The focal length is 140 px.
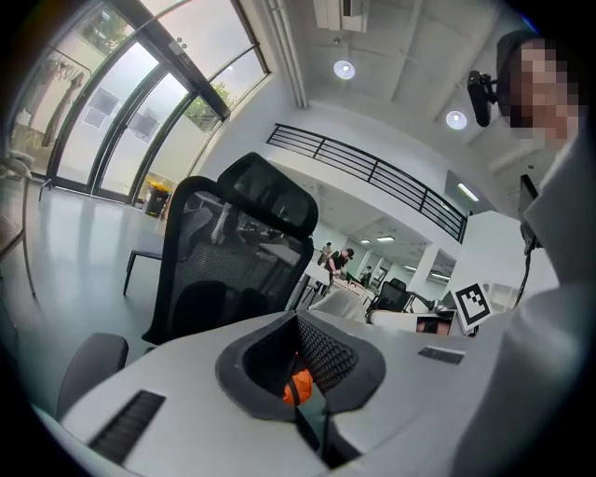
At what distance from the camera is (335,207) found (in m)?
5.03

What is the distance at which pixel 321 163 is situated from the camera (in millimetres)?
3203

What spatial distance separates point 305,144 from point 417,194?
327.6cm

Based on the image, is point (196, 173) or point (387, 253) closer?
point (196, 173)

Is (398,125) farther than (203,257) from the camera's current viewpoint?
Yes

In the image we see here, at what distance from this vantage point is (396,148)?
3.01 metres

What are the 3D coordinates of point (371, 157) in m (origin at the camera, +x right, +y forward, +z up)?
(1.913, 3.123, 2.082)

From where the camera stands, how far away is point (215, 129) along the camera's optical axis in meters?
2.46

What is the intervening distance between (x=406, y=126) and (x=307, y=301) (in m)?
5.47

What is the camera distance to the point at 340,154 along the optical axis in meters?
3.31

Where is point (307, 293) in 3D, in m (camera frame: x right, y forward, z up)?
(0.205, 2.653, -1.101)

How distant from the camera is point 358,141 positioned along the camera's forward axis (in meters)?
3.23

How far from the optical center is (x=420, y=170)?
2.88m

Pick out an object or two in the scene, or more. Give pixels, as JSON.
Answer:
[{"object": "bag", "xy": [298, 387]}]

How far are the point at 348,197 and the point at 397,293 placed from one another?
2.46 m

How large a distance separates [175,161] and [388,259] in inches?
304.73

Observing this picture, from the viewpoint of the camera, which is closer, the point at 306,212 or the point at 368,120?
the point at 306,212

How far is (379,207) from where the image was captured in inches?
116.43
